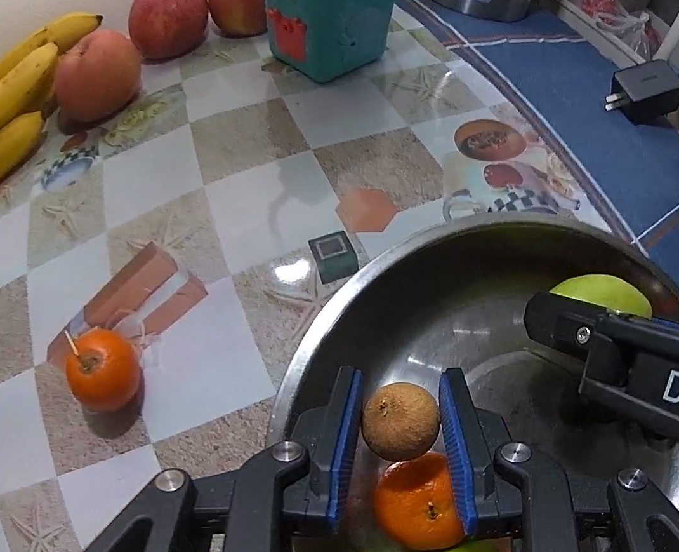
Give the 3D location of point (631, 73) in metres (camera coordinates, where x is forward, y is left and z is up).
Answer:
(0.243, -0.255, 0.187)

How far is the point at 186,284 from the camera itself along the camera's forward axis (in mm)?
190

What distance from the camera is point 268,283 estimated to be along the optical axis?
19.0 centimetres

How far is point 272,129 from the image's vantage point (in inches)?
9.32

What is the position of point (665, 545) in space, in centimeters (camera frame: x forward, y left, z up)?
(3.9, -5.7, -5.0)

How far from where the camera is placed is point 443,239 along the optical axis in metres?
0.165

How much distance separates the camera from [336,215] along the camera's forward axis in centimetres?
20.6

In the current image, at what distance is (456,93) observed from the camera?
258mm

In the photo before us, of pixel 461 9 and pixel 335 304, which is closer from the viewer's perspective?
pixel 335 304

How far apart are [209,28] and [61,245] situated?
248 millimetres

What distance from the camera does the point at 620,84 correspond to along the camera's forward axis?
0.820 ft

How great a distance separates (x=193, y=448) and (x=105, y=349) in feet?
0.192

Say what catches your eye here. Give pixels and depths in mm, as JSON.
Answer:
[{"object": "bench", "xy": [148, 184], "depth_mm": 217}]

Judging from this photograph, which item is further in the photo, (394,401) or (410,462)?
(410,462)

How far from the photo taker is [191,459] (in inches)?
6.06

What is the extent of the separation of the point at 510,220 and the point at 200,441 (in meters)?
0.176

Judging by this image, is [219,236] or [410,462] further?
[219,236]

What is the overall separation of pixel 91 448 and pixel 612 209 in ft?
1.127
